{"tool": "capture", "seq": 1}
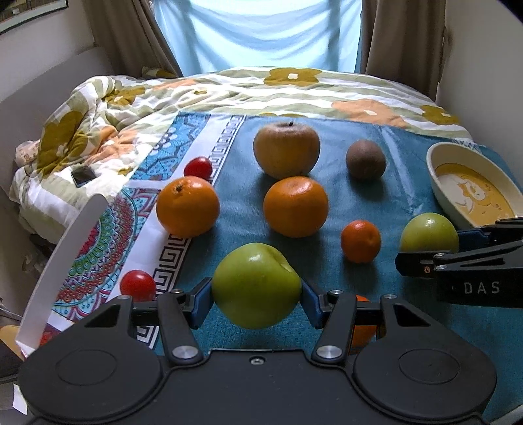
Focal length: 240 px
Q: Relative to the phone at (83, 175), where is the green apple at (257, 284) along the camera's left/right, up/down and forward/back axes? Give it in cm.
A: 58.3 right; 20.2 down; 53.2 back
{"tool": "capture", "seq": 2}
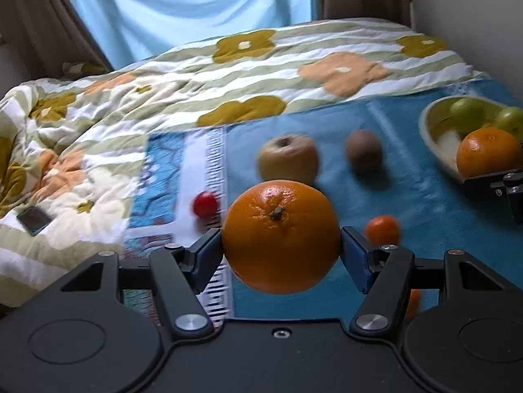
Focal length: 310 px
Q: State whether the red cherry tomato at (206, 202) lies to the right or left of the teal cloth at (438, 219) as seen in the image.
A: left
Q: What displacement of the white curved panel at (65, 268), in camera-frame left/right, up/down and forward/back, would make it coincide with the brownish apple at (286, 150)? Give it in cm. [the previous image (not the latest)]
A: 22.6 right; 11.9 up; 4.2 forward
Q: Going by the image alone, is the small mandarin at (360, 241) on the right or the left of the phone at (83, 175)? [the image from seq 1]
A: right
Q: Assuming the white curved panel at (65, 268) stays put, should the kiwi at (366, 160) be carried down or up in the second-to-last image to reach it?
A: down
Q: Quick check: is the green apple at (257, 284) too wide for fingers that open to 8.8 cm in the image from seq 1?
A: no
